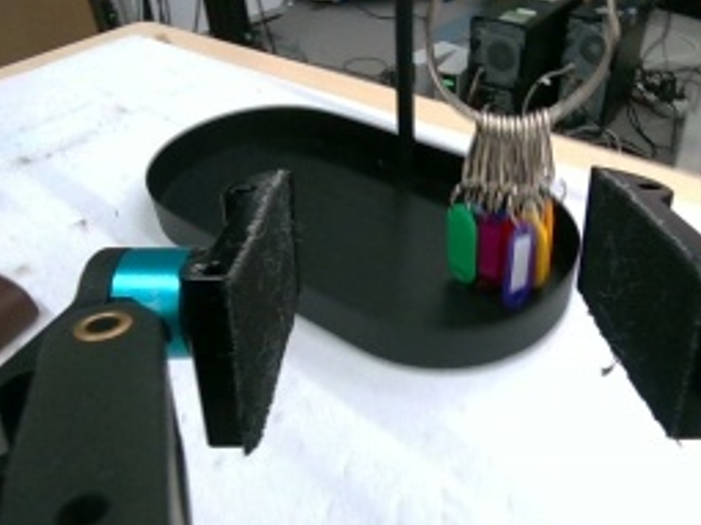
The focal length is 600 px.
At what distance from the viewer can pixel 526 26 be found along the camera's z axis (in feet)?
4.976

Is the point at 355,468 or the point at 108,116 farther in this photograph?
the point at 108,116

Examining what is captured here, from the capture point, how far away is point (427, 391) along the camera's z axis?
28.6cm

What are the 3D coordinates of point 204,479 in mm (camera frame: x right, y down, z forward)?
(-62, 93, 262)

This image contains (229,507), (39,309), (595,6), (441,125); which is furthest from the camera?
(595,6)

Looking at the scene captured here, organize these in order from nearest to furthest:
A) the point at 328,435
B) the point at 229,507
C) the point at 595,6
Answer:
the point at 229,507
the point at 328,435
the point at 595,6

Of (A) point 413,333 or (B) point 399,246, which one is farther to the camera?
(B) point 399,246

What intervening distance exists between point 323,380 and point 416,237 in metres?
0.122

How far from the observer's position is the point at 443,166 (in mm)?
403

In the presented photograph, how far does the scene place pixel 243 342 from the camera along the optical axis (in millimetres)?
82

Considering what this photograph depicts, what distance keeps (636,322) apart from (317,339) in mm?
236

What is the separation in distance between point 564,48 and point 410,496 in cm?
169.3

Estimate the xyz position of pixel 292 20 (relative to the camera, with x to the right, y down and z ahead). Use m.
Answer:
(-0.259, -1.104, 2.715)

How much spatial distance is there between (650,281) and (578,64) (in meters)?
1.763

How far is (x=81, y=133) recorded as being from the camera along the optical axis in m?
0.521

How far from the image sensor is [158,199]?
41.2 centimetres

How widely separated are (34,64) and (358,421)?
62.8 cm

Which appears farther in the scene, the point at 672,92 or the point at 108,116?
the point at 672,92

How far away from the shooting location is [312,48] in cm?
243.6

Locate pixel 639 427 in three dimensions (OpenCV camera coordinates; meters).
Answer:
(0.130, 0.074, 0.262)

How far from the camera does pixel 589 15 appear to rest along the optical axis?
5.238 feet

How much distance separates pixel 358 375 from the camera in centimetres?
29.8

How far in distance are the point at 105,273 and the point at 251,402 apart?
0.090ft
